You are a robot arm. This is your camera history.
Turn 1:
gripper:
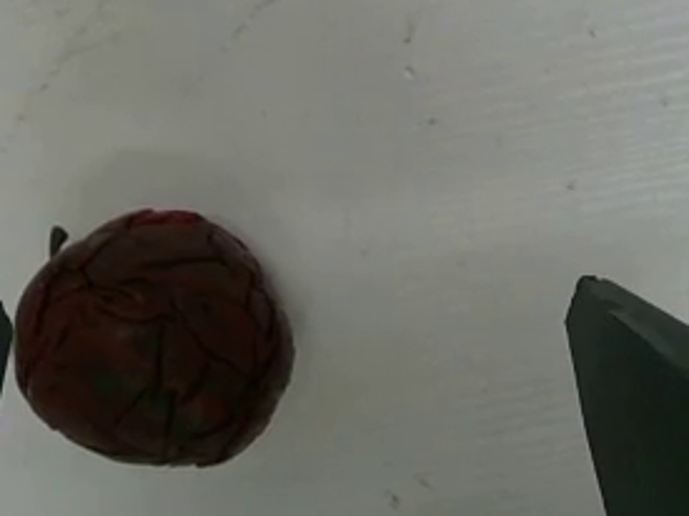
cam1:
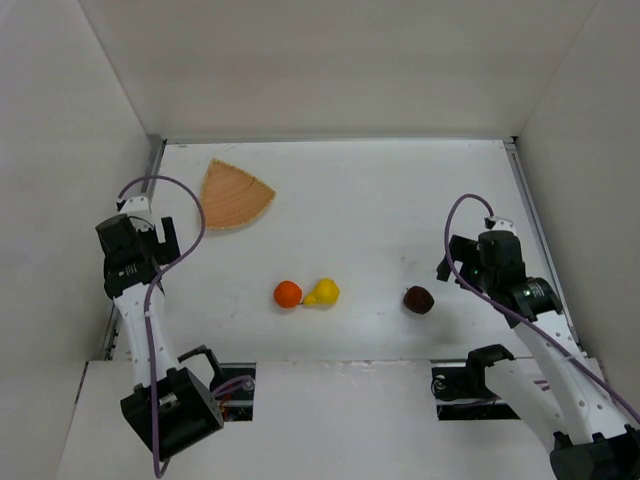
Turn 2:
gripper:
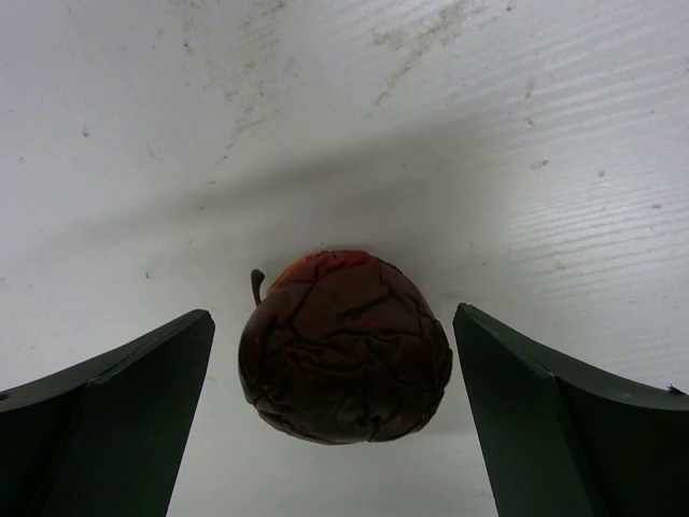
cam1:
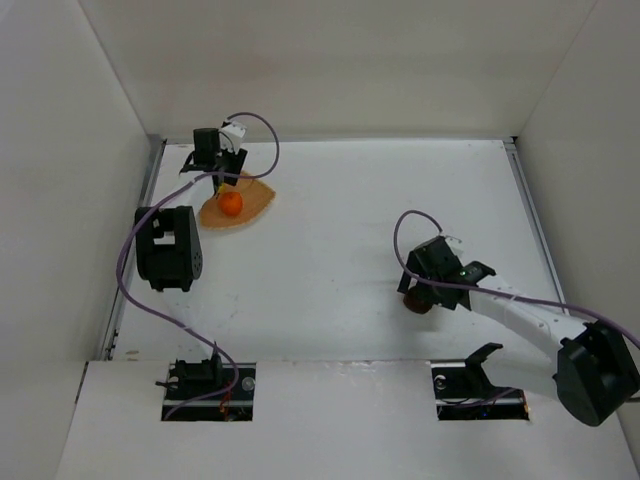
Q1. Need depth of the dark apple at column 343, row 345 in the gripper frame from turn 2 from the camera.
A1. 121 mm

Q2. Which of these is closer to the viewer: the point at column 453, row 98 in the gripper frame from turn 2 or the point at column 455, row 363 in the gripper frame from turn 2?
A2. the point at column 453, row 98 in the gripper frame from turn 2

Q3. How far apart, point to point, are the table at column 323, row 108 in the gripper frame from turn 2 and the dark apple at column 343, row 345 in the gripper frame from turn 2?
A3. 81 mm

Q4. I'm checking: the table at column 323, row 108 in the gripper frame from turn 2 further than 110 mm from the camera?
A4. yes

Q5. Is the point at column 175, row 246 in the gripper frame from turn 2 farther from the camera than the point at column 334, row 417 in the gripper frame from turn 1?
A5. no

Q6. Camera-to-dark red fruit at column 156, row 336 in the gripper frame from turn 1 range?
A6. 233 mm

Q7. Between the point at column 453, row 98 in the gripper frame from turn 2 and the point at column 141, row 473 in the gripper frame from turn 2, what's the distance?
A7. 138 mm

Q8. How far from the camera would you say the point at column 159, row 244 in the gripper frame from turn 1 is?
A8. 246 mm

